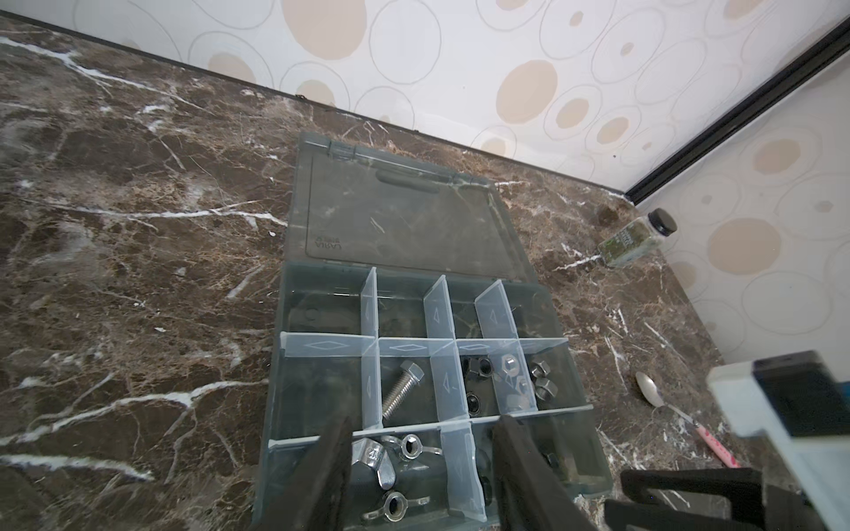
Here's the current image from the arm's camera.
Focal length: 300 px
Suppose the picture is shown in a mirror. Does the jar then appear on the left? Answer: yes
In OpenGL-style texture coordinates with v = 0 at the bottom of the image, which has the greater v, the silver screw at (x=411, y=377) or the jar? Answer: the jar
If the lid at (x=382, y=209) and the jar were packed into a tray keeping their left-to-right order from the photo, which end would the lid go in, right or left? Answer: left
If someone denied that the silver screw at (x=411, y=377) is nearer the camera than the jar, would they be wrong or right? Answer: wrong
